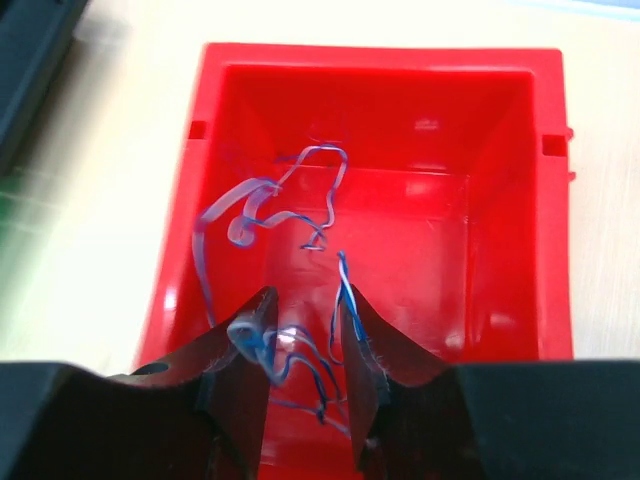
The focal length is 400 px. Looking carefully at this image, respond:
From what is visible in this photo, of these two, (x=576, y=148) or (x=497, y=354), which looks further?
(x=576, y=148)

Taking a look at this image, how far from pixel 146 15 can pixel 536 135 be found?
241 millimetres

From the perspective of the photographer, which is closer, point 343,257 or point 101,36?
point 343,257

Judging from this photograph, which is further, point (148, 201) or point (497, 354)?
point (148, 201)

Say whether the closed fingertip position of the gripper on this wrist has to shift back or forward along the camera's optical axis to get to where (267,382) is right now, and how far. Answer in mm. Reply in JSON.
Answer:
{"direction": "back", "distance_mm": 38}

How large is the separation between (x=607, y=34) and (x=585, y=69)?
24 mm

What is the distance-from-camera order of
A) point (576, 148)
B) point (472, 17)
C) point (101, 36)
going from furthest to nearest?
point (101, 36) → point (472, 17) → point (576, 148)

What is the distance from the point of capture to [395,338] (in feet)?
0.300

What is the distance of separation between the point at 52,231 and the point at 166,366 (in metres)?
0.184

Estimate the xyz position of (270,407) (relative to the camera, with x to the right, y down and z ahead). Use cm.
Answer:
(-2.3, 7.4, 17.7)

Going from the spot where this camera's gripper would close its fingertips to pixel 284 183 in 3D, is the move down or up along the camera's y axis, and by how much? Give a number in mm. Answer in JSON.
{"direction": "up", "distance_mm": 49}

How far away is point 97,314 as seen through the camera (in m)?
0.198

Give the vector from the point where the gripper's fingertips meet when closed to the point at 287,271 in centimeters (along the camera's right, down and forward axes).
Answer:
(-1.1, -0.5, 4.2)

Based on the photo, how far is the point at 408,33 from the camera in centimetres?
21.9

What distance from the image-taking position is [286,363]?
17.8 centimetres

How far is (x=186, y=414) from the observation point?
0.049 meters

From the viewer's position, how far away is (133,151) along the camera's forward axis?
8.65 inches

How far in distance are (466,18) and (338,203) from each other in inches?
5.09

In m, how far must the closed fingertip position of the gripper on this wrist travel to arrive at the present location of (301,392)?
0.056

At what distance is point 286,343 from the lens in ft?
0.599

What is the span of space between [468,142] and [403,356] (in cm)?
11.4

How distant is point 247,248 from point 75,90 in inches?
6.43

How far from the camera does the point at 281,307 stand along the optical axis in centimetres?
18.7

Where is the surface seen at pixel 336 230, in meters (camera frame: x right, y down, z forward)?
(0.007, -0.006, 0.193)

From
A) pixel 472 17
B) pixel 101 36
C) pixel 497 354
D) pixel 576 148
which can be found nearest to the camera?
pixel 497 354

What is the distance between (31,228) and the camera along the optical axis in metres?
0.215

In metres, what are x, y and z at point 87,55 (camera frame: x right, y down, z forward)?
(-0.144, -0.115, 0.240)
